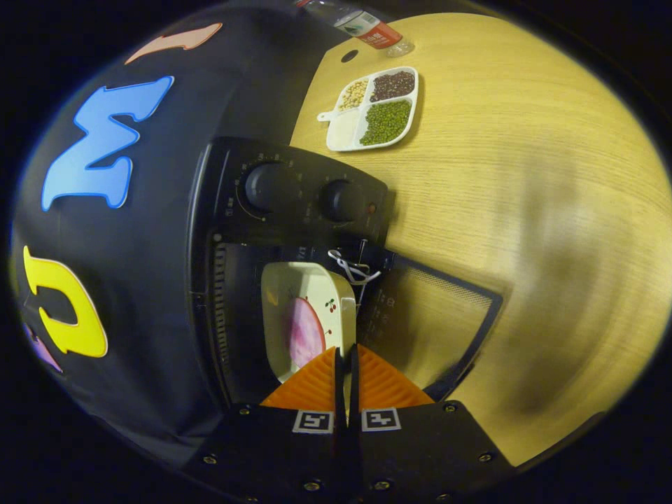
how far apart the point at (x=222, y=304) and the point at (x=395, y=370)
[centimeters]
13.7 cm

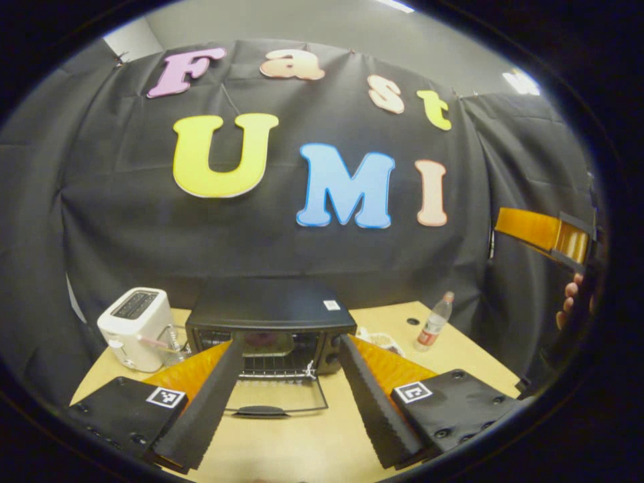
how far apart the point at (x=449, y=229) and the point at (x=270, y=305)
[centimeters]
87.9 cm

